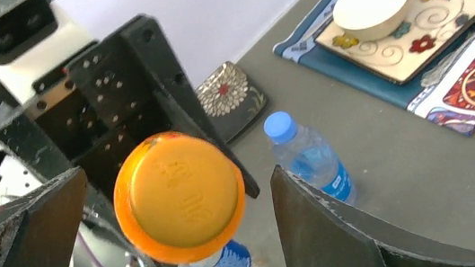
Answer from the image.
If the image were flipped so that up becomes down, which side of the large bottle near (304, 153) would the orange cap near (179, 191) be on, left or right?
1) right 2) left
2
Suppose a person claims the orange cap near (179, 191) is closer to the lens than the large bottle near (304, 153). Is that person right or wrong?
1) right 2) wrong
1
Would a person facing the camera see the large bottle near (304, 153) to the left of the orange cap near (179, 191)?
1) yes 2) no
1
